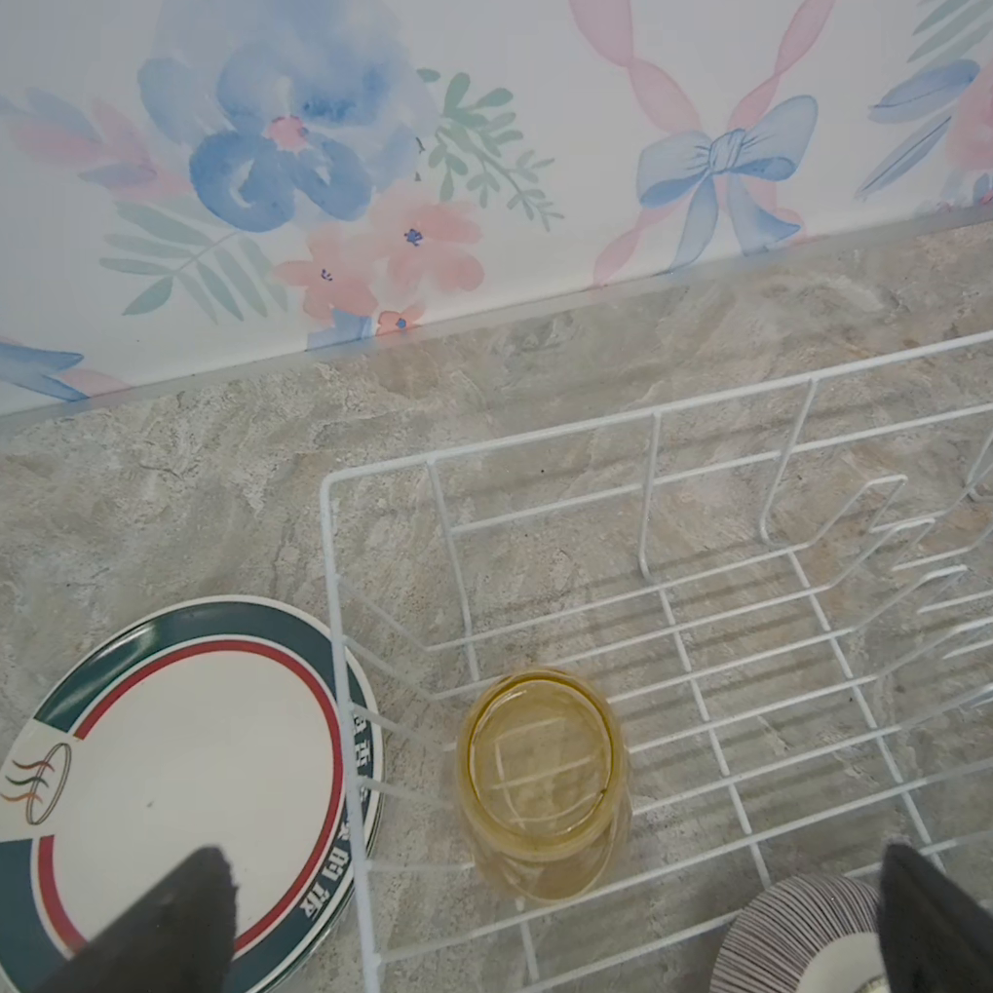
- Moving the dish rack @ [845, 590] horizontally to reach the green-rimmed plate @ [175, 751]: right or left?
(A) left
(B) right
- (A) left
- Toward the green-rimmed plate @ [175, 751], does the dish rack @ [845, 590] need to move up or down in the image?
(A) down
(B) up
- (A) down
